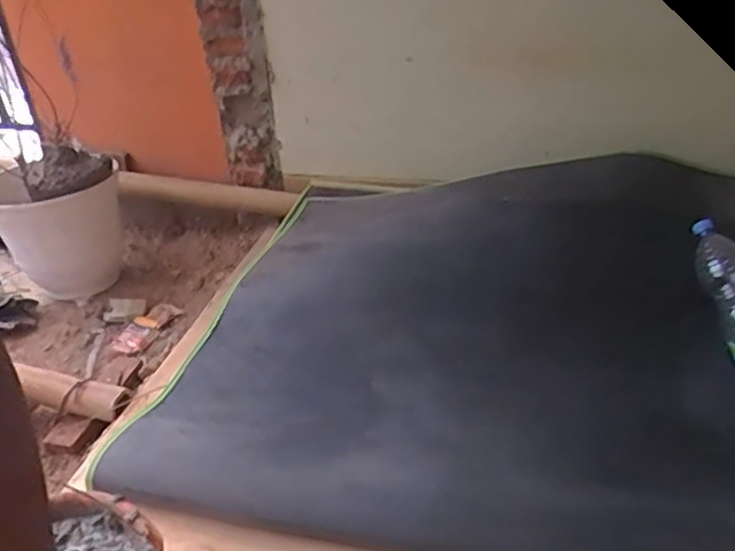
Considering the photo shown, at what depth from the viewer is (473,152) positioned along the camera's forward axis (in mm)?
1476

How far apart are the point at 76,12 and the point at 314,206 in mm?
690

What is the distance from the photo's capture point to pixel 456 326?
114.6 cm

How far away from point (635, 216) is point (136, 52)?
3.850 feet

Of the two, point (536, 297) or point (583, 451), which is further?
point (536, 297)

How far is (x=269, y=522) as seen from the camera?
0.867 metres

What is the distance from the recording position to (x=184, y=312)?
1419 millimetres

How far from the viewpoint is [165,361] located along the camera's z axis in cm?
124.9

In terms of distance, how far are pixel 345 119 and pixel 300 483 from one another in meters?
0.923

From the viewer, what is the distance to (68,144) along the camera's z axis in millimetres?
1435

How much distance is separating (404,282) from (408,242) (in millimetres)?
92

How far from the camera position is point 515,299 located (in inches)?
44.25

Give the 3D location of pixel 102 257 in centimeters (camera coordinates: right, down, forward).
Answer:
(-60.3, -4.1, 155.9)

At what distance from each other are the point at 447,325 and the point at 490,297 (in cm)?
8.9

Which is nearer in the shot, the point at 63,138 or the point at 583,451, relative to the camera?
the point at 583,451

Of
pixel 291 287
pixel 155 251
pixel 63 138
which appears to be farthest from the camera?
pixel 155 251

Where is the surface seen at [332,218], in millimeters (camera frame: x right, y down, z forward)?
(-73, -119, 1417)

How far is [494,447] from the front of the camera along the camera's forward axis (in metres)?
0.892

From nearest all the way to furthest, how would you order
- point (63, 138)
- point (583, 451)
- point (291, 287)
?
1. point (583, 451)
2. point (291, 287)
3. point (63, 138)

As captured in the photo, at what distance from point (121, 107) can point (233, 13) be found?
362mm

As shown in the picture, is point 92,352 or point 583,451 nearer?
point 583,451

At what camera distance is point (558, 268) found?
3.533 ft

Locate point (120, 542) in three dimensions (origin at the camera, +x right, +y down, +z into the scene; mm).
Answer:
(-262, 283, 724)
